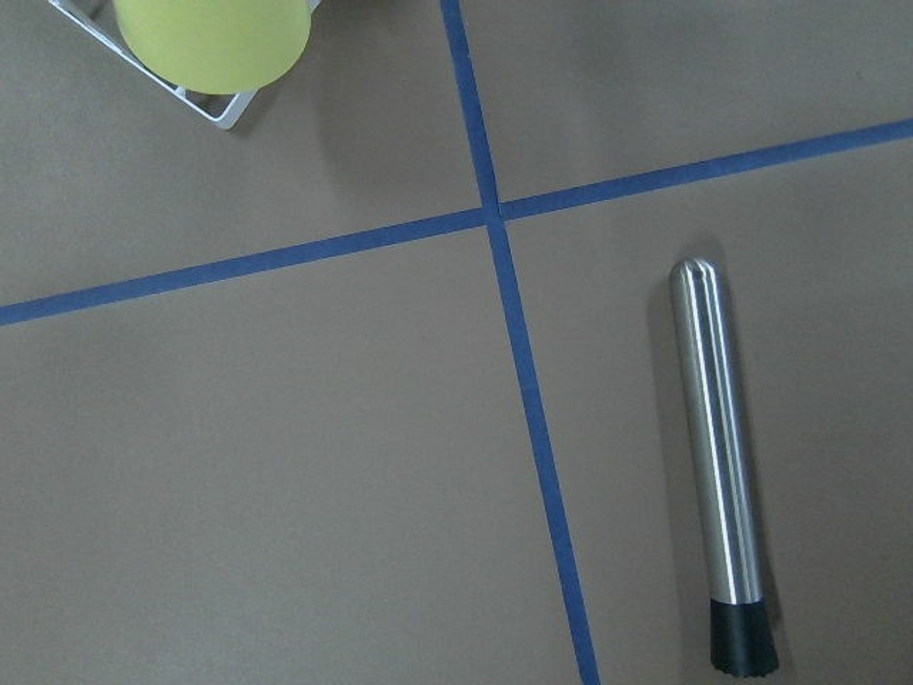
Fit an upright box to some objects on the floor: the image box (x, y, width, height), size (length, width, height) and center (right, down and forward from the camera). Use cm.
1. silver metal rod: [670, 258, 93, 347], [17.3, 2.8, 2.0], [13.2, 4.5, 34.2] cm

